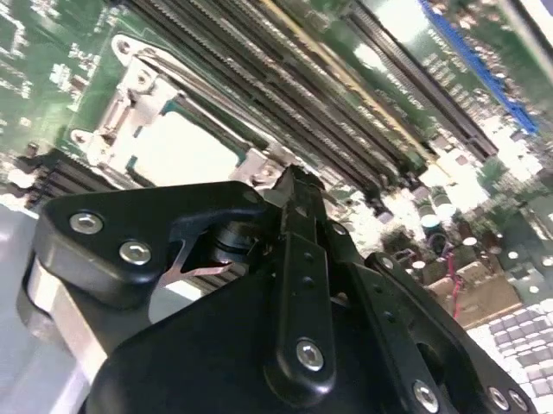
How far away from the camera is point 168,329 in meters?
0.062

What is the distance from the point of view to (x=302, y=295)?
0.076m

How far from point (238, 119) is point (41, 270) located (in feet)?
0.342

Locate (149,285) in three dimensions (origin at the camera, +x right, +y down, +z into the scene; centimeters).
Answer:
(-2.5, 1.6, 6.9)

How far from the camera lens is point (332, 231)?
0.392 feet

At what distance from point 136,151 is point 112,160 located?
0.66 inches

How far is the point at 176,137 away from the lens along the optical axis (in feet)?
0.513

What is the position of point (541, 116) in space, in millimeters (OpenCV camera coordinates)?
(84, -28, 107)

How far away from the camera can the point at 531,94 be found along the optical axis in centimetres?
9.1

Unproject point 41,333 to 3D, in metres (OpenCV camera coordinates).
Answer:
(-0.054, 0.030, 0.078)

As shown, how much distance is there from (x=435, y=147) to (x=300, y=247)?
0.096 metres

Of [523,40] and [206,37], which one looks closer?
[523,40]

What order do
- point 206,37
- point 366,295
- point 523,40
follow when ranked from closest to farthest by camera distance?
1. point 523,40
2. point 366,295
3. point 206,37

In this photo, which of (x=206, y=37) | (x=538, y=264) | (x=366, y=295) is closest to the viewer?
(x=366, y=295)

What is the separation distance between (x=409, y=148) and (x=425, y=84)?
3.1 centimetres

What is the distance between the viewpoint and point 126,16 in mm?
133

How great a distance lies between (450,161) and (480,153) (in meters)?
0.015

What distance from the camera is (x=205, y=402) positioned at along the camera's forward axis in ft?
0.176

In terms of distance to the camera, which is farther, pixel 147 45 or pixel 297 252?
pixel 147 45

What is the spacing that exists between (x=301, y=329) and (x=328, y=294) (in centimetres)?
1.6

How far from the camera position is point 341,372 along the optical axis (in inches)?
2.73

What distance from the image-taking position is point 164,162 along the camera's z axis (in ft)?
0.543

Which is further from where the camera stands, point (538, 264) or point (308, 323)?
point (538, 264)
